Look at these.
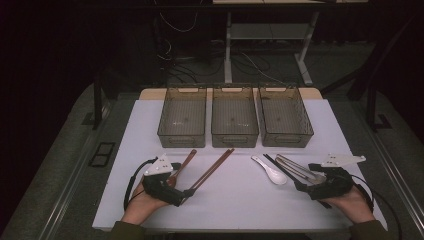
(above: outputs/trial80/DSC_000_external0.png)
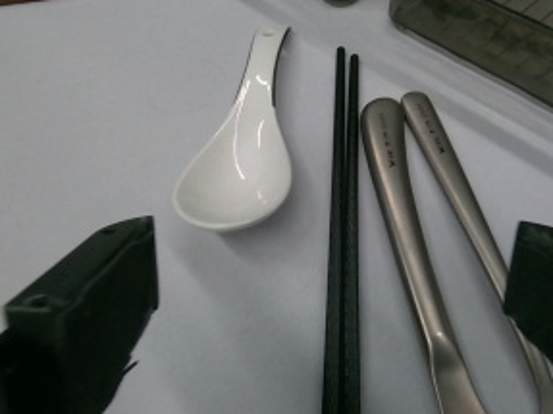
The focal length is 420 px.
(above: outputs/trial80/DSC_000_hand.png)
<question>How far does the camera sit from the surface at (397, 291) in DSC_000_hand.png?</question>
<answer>roughly 13.9 cm</answer>
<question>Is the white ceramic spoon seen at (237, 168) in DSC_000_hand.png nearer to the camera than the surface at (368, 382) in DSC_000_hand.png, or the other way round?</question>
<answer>the surface at (368, 382) in DSC_000_hand.png</answer>
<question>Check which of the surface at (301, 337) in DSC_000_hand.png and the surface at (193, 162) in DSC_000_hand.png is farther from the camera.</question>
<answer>the surface at (193, 162) in DSC_000_hand.png</answer>
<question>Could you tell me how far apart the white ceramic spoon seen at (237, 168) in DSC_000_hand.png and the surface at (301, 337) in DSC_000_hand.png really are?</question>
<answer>roughly 6.8 cm</answer>
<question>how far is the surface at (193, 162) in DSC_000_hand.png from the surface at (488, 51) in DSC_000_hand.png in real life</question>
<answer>roughly 13.5 cm</answer>
